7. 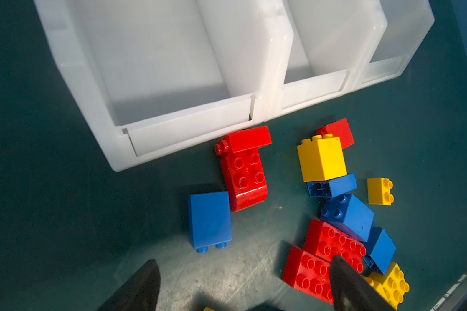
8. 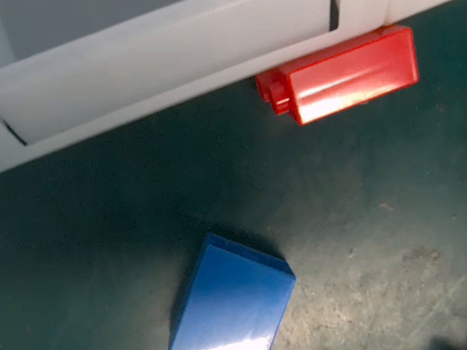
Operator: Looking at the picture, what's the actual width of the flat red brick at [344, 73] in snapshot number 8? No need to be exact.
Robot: I'd put it at 2 centimetres.
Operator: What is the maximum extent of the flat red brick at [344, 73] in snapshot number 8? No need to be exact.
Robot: I'd put the flat red brick at [344, 73] in snapshot number 8 at 4 centimetres.
